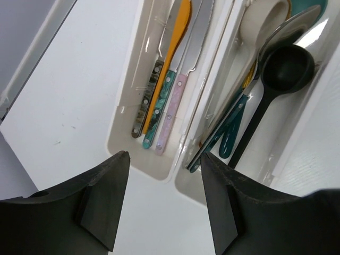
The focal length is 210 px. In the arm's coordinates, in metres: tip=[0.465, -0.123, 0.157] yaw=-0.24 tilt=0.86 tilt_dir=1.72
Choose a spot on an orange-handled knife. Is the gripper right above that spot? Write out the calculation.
Orange-handled knife: pixel (175, 37)
Spot straight below the gripper: (198, 137)
Offset right in the image ≈ -0.037 m
Offset up in the image ≈ 0.119 m
Image right, in the arm's axes = (cos(yaw), sin(yaw)) = (cos(-0.24), sin(-0.24)) = (0.971, -0.238)
Image up, in the arm's axes = (-sin(yaw), cos(yaw)) = (0.238, 0.971)
Move = offset right × image right + offset up × image up = -0.037 × (0.971, -0.238) + 0.119 × (0.238, 0.971) = (-0.008, 0.124) m
Target = tip + move = (0.465, -0.123) + (-0.008, 0.124) = (0.457, 0.001) m
Distance to move = √((-0.008)² + 0.124²) = 0.124 m
Lined up (within 0.02 m)? 0.124 ≥ 0.02, so no
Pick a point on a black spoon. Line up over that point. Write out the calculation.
Black spoon: pixel (287, 69)
Spot straight below the gripper: (198, 137)
Offset right in the image ≈ 0.086 m
Offset up in the image ≈ 0.069 m
Image right, in the arm's axes = (cos(yaw), sin(yaw)) = (cos(-0.24), sin(-0.24)) = (0.971, -0.238)
Image up, in the arm's axes = (-sin(yaw), cos(yaw)) = (0.238, 0.971)
Move = offset right × image right + offset up × image up = 0.086 × (0.971, -0.238) + 0.069 × (0.238, 0.971) = (0.100, 0.047) m
Target = tip + move = (0.465, -0.123) + (0.100, 0.047) = (0.565, -0.076) m
Distance to move = √(0.100² + 0.047²) = 0.110 m
Lined up to begin with (within 0.02 m)? 0.110 ≥ 0.02, so no
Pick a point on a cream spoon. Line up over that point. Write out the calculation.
Cream spoon: pixel (264, 21)
Spot straight below the gripper: (198, 137)
Offset right in the image ≈ 0.063 m
Offset up in the image ≈ 0.108 m
Image right, in the arm's axes = (cos(yaw), sin(yaw)) = (cos(-0.24), sin(-0.24)) = (0.971, -0.238)
Image up, in the arm's axes = (-sin(yaw), cos(yaw)) = (0.238, 0.971)
Move = offset right × image right + offset up × image up = 0.063 × (0.971, -0.238) + 0.108 × (0.238, 0.971) = (0.087, 0.090) m
Target = tip + move = (0.465, -0.123) + (0.087, 0.090) = (0.552, -0.033) m
Distance to move = √(0.087² + 0.090²) = 0.125 m
Lined up to begin with (within 0.02 m)? 0.125 ≥ 0.02, so no
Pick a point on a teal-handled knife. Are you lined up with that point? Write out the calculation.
Teal-handled knife: pixel (159, 109)
Spot straight below the gripper: (198, 137)
Offset right in the image ≈ -0.065 m
Offset up in the image ≈ 0.030 m
Image right, in the arm's axes = (cos(yaw), sin(yaw)) = (cos(-0.24), sin(-0.24)) = (0.971, -0.238)
Image up, in the arm's axes = (-sin(yaw), cos(yaw)) = (0.238, 0.971)
Move = offset right × image right + offset up × image up = -0.065 × (0.971, -0.238) + 0.030 × (0.238, 0.971) = (-0.056, 0.045) m
Target = tip + move = (0.465, -0.123) + (-0.056, 0.045) = (0.409, -0.078) m
Distance to move = √((-0.056)² + 0.045²) = 0.072 m
Lined up (within 0.02 m)? 0.072 ≥ 0.02, so no
